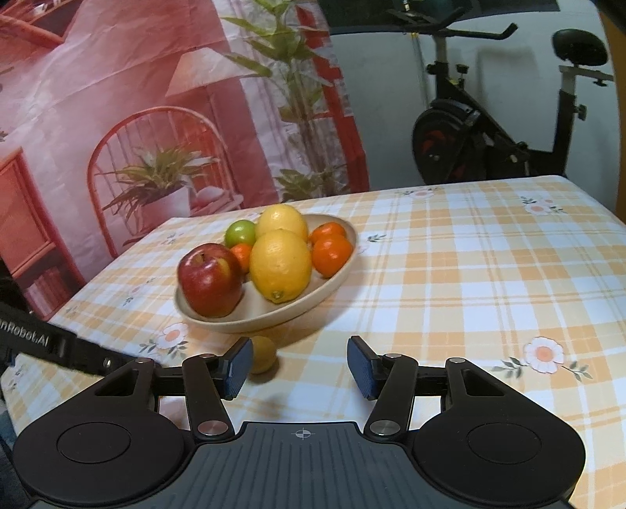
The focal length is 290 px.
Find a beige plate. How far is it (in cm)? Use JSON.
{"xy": [270, 315], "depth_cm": 20.5}
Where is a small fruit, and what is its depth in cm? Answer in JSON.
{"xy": [333, 249], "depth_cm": 24.5}
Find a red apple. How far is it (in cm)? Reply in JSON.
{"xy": [209, 271], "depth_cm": 23.4}
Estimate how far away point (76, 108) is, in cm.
48.9
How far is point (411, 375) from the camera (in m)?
0.08
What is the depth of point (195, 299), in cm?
23.5
